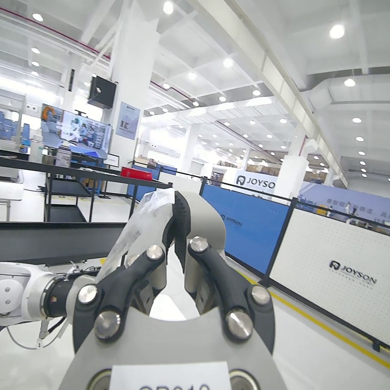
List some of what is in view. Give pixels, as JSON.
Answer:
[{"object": "bag", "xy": [142, 225]}]

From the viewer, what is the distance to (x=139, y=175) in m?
0.78

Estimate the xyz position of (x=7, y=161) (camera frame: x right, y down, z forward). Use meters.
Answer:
(-0.521, -0.093, 0.433)

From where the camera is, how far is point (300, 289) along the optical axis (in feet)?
6.83

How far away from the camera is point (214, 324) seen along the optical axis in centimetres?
5.8

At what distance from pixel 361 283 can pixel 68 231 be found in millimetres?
2518

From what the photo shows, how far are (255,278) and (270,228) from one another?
2.278ft

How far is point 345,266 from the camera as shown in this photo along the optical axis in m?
1.83

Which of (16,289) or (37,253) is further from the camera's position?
(37,253)

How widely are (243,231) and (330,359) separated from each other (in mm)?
1498

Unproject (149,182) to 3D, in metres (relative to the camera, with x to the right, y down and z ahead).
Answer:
(-0.204, -0.043, 0.772)

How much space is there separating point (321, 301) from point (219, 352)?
257.1cm

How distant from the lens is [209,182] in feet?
10.48

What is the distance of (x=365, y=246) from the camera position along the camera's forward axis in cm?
173.7

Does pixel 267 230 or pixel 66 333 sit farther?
pixel 267 230

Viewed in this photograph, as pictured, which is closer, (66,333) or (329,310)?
(66,333)

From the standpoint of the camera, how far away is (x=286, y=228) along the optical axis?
2238 mm

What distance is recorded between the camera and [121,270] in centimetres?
7.6
